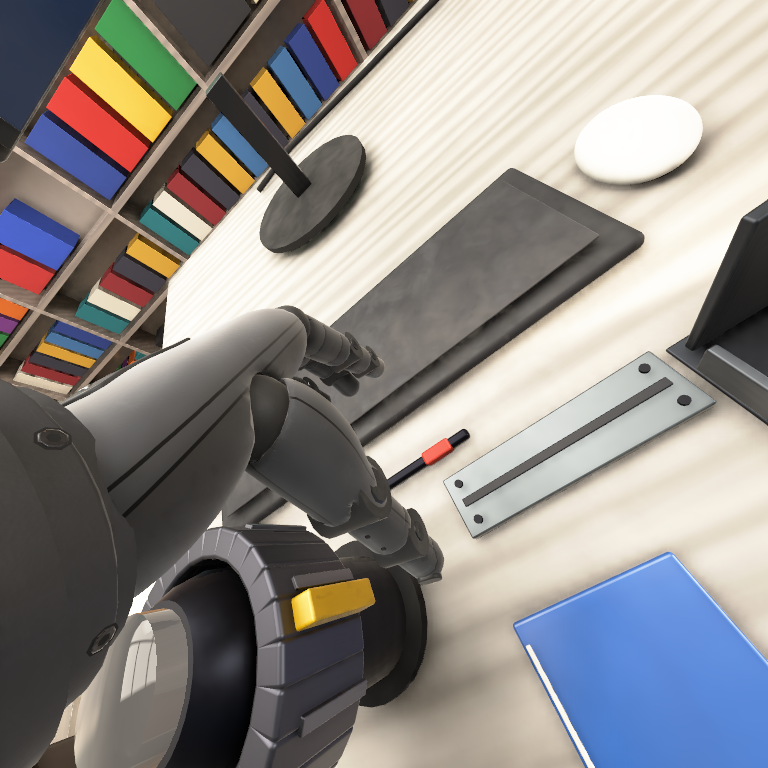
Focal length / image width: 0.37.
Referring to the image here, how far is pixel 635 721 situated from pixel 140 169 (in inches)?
93.30

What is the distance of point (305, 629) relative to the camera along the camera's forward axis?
0.17 meters

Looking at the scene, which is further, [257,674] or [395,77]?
[395,77]

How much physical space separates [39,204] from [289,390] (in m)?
2.65

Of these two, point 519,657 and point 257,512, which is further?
point 257,512

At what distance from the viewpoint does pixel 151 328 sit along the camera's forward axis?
241.8 cm

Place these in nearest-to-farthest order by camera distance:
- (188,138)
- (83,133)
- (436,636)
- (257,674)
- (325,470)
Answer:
(325,470) < (257,674) < (436,636) < (83,133) < (188,138)

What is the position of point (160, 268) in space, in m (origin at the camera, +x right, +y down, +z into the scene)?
(-1.405, -0.726, 1.964)

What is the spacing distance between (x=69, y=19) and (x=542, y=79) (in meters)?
0.69

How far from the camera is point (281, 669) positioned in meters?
0.15

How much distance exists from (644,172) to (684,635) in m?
0.41

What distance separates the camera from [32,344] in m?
2.19

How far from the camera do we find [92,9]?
441 mm

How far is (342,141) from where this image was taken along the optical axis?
71.6cm

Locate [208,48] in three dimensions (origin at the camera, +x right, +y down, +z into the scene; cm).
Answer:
(-79.1, -151.2, 140.8)

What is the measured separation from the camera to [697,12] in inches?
14.94

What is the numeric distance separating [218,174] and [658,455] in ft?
7.49

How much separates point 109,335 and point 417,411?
103.19 inches

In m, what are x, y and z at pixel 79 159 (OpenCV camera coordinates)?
(-1.465, -1.080, 1.503)

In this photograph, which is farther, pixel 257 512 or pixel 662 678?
pixel 257 512

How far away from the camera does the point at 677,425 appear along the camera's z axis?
24.3 centimetres

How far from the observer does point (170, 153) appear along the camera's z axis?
68.85 inches

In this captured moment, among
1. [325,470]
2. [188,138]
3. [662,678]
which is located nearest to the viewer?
[325,470]
